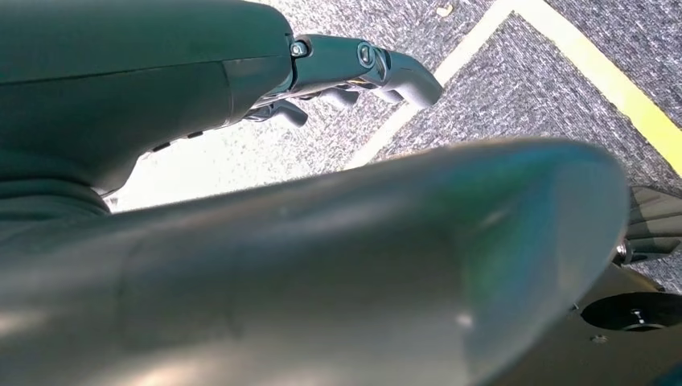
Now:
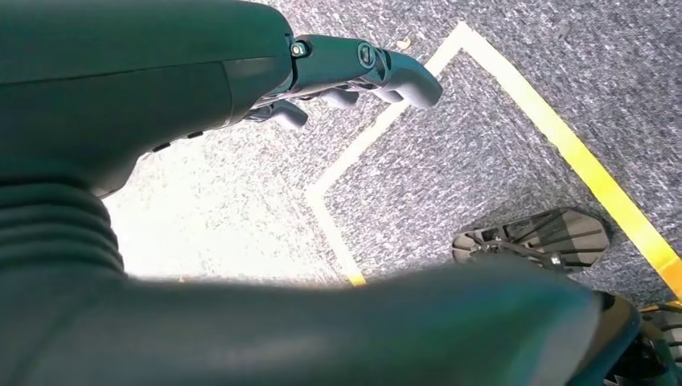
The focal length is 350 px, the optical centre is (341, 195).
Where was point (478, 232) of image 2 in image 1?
hidden
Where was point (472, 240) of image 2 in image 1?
hidden
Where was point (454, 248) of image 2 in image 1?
hidden
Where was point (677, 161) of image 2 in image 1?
out of view
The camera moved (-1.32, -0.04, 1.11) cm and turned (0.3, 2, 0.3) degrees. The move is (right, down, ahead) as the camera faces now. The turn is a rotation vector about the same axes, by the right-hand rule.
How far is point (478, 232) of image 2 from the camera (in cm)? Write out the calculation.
In image 1: hidden, so can't triangulate
Depth by eye ≈ 63.1 cm
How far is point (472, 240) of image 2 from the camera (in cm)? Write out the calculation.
In image 1: hidden, so can't triangulate
Depth by eye ≈ 64.1 cm
